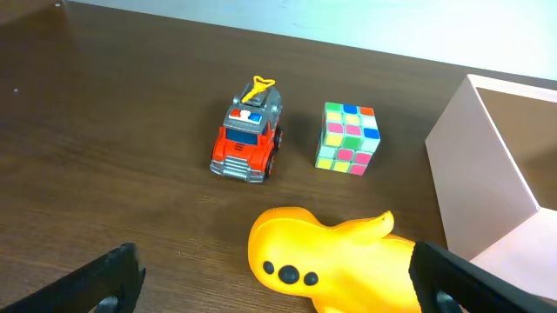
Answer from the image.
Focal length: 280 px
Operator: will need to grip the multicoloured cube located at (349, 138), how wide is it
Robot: 6.0 cm
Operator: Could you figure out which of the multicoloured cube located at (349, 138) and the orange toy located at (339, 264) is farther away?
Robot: the multicoloured cube
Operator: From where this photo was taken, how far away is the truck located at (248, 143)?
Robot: 27.5 cm
